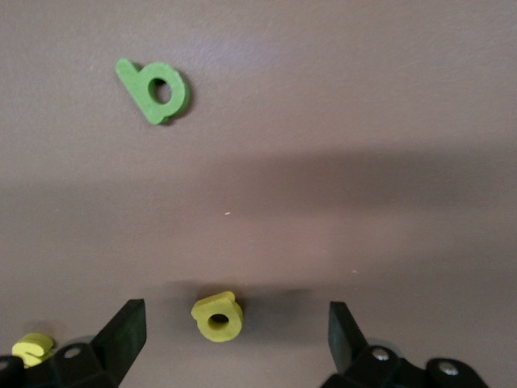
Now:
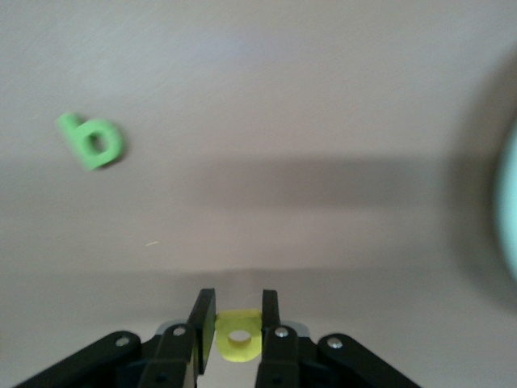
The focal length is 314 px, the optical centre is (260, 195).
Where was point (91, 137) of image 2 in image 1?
[154, 83]
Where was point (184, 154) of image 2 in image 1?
[262, 98]
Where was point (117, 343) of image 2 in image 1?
on the gripper
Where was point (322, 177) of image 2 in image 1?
[436, 114]
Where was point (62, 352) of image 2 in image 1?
hidden
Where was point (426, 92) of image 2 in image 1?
out of view
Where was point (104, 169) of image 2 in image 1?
[169, 124]
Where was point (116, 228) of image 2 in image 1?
[184, 194]
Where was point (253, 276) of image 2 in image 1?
[348, 246]
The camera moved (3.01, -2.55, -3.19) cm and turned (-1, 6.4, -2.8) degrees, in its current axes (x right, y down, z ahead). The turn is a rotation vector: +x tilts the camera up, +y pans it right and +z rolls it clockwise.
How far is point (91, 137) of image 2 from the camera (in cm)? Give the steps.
In image 1: (154, 83)
Lens distortion: small
Corrected for the turn = (154, 83) rotated by (1, -6.4, 2.8) degrees = (119, 65)
Parallax in y = 65 - 137 = -72 px
Pixels from centre = 65 - 195 = -130 px
Depth = (focal length · move down - pixels from centre · move ahead) / parallax = (314 · (-2.55) - (-130) · (-3.19)) / (-72) = (-800.7 - 414.7) / (-72) = -1215.4 / (-72) = 16.9 cm
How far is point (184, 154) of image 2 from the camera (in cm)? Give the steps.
In image 1: (262, 98)
Lens distortion: small
Corrected for the turn = (262, 98) rotated by (1, -6.4, 2.8) degrees = (232, 91)
Parallax in y = 91 - 154 = -63 px
Pixels from centre = 91 - 195 = -104 px
Depth = (focal length · move down - pixels from centre · move ahead) / parallax = (314 · (-2.55) - (-104) · (-3.19)) / (-63) = (-800.7 - 331.76) / (-63) = -1132.46 / (-63) = 18.0 cm
